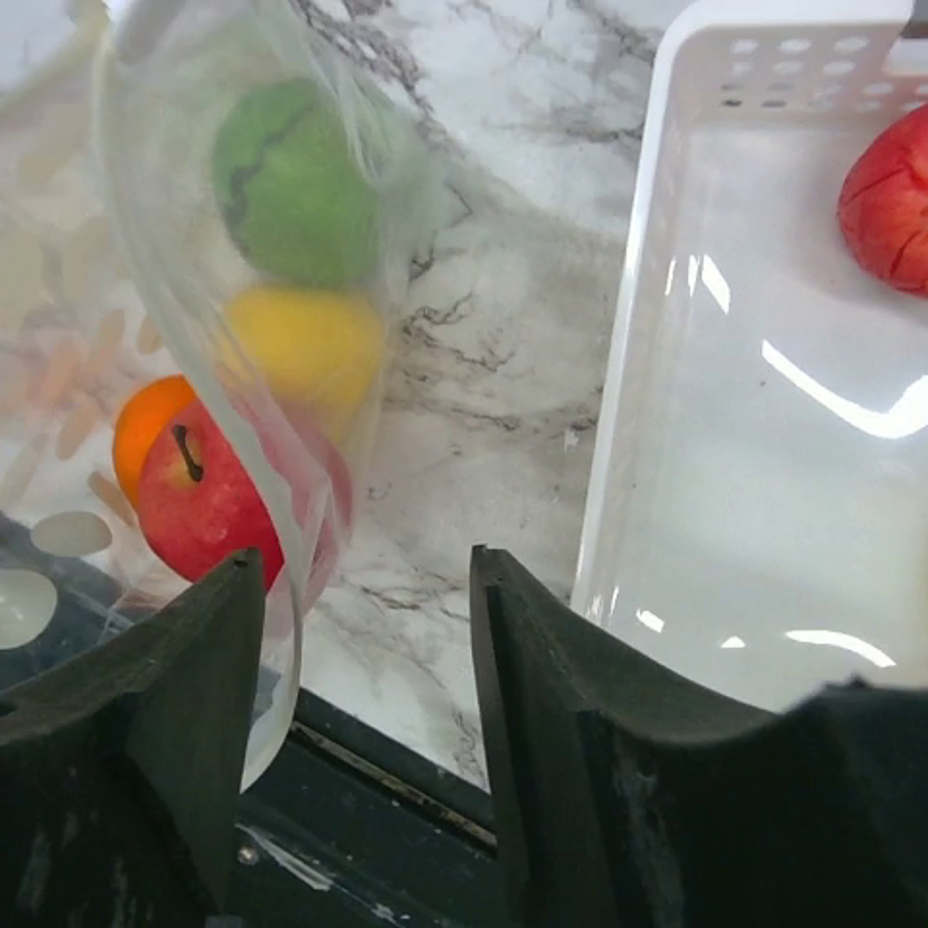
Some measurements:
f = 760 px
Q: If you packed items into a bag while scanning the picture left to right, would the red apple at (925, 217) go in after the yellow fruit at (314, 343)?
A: Yes.
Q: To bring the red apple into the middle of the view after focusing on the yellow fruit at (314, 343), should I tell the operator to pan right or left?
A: Right.
